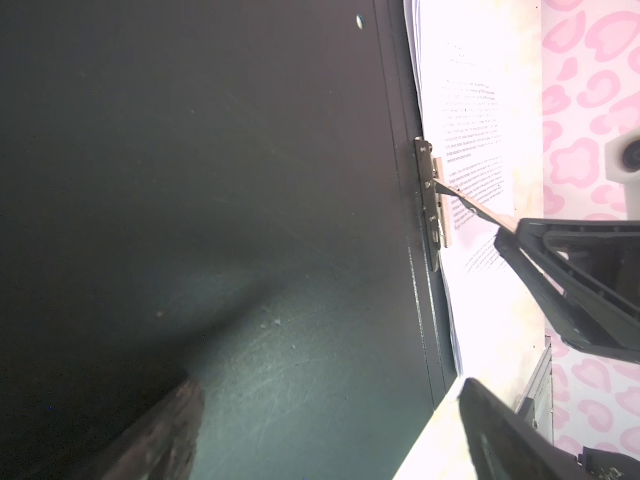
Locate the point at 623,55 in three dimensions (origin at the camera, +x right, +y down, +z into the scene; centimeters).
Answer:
(54.6, -31.0, 46.3)

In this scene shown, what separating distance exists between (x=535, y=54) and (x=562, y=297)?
1.596 ft

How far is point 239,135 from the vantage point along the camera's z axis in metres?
0.11

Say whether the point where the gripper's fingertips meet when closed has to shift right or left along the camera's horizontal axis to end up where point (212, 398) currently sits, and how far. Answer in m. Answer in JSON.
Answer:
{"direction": "left", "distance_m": 0.044}

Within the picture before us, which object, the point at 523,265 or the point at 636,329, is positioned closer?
the point at 636,329

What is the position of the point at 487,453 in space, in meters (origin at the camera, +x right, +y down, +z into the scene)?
(0.050, 0.059, 0.077)

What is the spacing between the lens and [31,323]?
7.4cm

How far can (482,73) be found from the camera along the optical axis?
28.8 cm

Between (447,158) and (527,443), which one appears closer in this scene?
(527,443)

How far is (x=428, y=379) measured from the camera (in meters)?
0.22

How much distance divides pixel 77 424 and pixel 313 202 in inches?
4.29

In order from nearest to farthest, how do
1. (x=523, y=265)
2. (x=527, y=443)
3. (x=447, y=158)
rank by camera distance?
(x=527, y=443) < (x=523, y=265) < (x=447, y=158)

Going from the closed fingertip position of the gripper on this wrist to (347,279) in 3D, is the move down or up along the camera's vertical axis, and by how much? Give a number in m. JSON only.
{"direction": "up", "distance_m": 0.030}

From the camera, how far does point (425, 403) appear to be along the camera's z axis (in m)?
0.21

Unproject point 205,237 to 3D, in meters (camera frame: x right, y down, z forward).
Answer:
(-0.043, -0.001, 0.102)

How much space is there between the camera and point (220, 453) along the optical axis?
0.354 feet

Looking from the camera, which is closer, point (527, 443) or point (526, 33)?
point (527, 443)

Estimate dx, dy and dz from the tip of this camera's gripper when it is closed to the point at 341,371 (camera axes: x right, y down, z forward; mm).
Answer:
(9, 18, 55)

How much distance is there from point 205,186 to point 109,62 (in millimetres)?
42

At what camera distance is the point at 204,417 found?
0.335 feet

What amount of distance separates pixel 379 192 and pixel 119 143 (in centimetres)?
13.0

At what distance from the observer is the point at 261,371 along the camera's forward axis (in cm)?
11.8

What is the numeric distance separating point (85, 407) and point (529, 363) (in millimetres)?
576

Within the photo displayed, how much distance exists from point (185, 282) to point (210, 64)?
77 mm

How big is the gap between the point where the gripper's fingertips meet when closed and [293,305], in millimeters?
43

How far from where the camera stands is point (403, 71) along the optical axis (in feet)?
0.61

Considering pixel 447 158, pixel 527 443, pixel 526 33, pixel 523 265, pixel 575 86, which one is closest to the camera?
pixel 527 443
